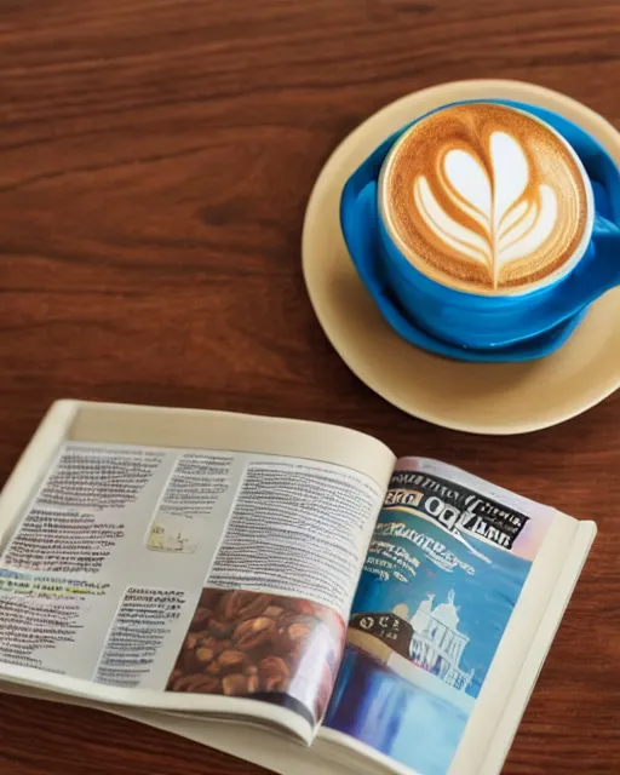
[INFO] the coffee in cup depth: 22.7 inches
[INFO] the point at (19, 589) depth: 22.5 inches
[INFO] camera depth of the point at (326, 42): 27.9 inches
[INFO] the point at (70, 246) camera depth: 26.2 inches
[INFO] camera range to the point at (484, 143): 23.1 inches
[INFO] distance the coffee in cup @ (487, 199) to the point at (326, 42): 6.9 inches
